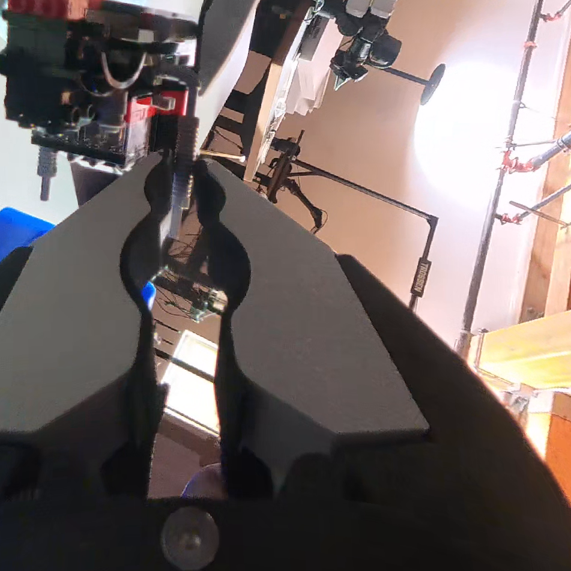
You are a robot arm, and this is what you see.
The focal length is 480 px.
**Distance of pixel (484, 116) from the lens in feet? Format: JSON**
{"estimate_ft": 16.1}

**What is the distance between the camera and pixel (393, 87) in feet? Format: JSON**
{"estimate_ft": 15.7}

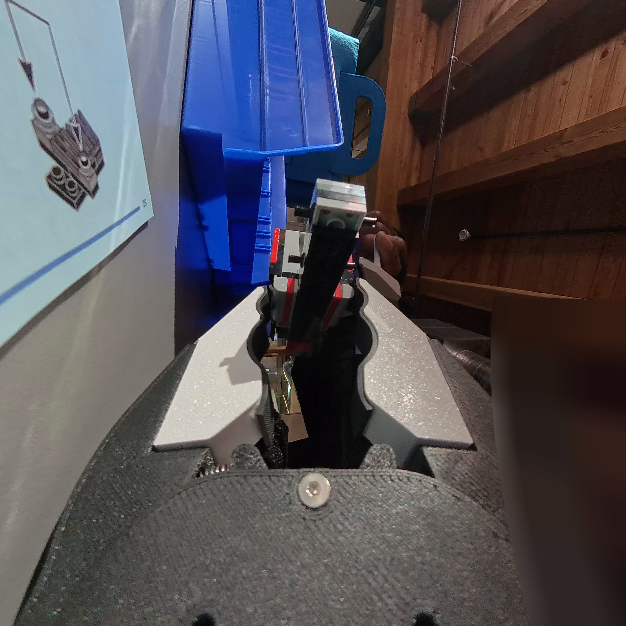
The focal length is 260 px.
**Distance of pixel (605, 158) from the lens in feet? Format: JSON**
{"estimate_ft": 6.1}

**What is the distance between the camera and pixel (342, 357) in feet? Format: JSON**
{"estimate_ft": 1.0}

